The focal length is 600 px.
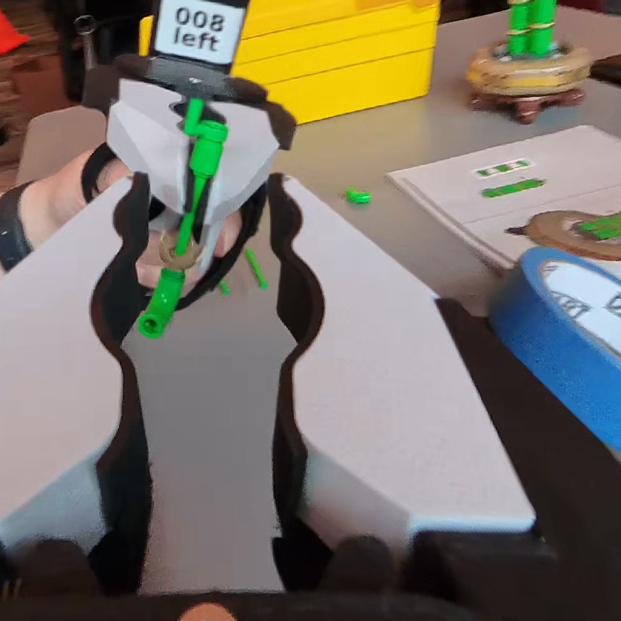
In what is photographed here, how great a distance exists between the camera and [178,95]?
0.732 feet

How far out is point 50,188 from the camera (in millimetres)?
301

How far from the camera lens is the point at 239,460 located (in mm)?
277

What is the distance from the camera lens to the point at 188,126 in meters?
0.15

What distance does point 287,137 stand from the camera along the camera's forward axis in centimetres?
22.5

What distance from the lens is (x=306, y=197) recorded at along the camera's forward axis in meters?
0.12

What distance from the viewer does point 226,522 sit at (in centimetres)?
25.3

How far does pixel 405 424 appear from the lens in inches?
3.12
